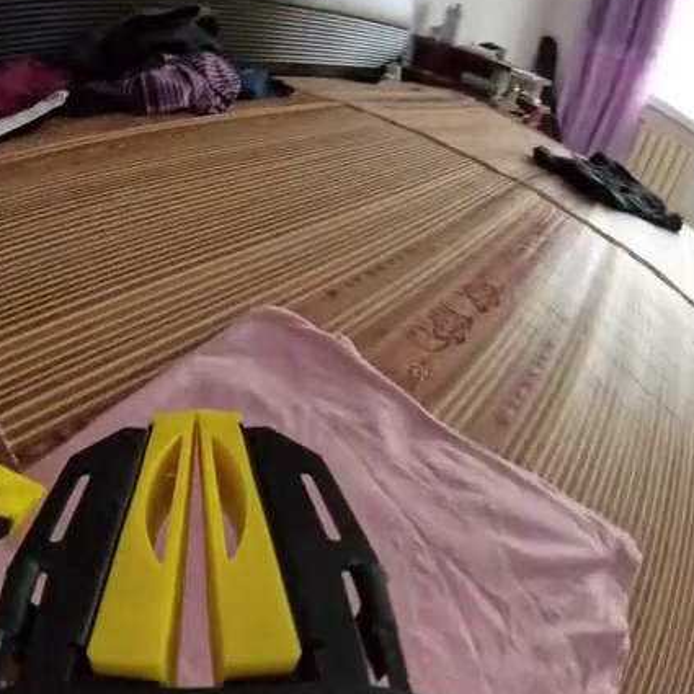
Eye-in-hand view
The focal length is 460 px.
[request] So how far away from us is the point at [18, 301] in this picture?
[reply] ~39.8 centimetres
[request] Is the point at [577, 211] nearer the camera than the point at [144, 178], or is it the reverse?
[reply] the point at [144, 178]
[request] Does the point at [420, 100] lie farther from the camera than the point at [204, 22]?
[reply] yes
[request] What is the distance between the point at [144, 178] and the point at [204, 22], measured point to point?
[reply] ~82.1 centimetres
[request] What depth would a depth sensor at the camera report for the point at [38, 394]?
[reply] ~33.3 centimetres
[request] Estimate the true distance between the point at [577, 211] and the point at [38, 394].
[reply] ~128.7 centimetres
